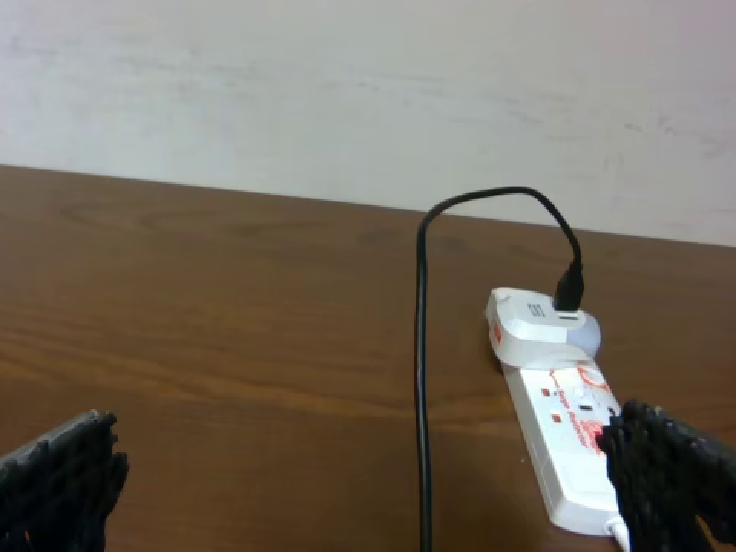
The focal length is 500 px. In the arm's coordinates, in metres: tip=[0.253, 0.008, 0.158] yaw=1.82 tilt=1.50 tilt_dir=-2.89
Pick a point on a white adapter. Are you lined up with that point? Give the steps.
White adapter: pixel (543, 339)
Going straight down, the gripper lands: below the picture
Gap right in the picture ≈ 0.137 m
Gap up in the picture ≈ 0.205 m
Picture right, in the arm's axes = (cos(yaw), sin(yaw)) = (cos(1.82), sin(1.82)) = (-0.247, 0.969)
Picture up, in the arm's axes = (-sin(yaw), cos(yaw)) = (-0.969, -0.247)
Move = gap right · picture right + gap up · picture up = 0.137 · (-0.247, 0.969) + 0.205 · (-0.969, -0.247) = (-0.232, 0.082) m
New position = tip + move = (0.253, 0.008) + (-0.232, 0.082) = (0.021, 0.090) m
Length of the move = √((-0.232)² + 0.082²) = 0.246 m
Lined up (within 0.02 m)? 0.246 ≥ 0.02, so no
